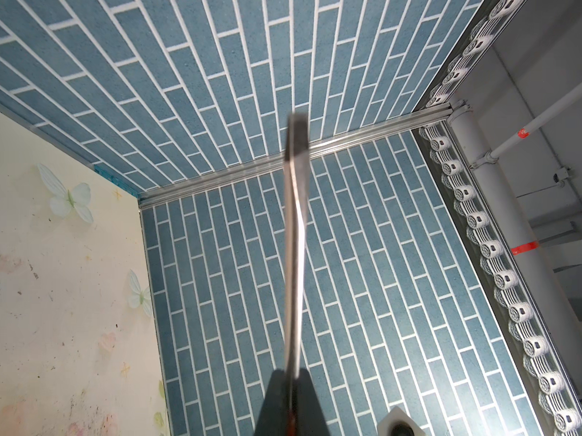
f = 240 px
Operator: Need the closer of the spot at pixel (81, 255) and the spot at pixel (138, 179) to the camera.
Robot: the spot at pixel (81, 255)
Operator: distance from camera to the spot at pixel (473, 204) (cm)?
Robot: 68.7 centimetres
Operator: How far does the camera sit from the spot at pixel (175, 274) (cm)?
Robot: 67.7 centimetres
Operator: Give the depth of the spot at pixel (337, 303) relative to the camera. Report lengths in cm.
Robot: 63.2 centimetres
Operator: Between the spot at pixel (100, 373) and the spot at pixel (81, 255), how far is it (cm)?
Robot: 19.4 centimetres
